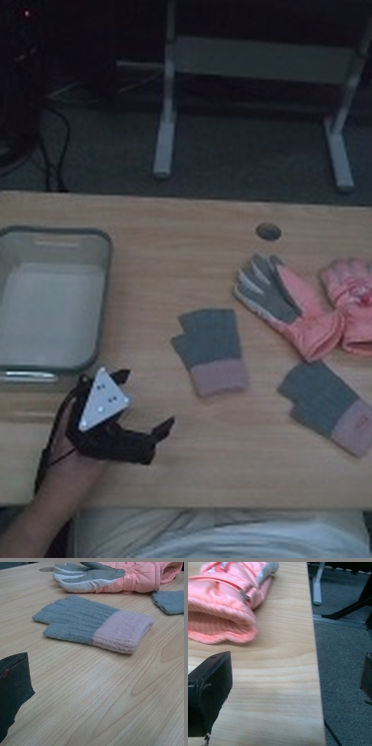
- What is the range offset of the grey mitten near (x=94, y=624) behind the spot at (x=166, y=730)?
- 0.094 metres.
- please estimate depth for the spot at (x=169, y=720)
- 0.129 metres.
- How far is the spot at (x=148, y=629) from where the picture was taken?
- 0.226 metres.
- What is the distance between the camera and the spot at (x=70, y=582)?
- 0.307 metres.
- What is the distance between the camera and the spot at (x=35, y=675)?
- 0.165 metres.
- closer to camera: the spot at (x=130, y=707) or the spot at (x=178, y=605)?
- The spot at (x=130, y=707).
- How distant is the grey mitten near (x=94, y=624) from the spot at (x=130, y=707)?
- 0.119 metres.
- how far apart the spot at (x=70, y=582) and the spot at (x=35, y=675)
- 0.210 metres.
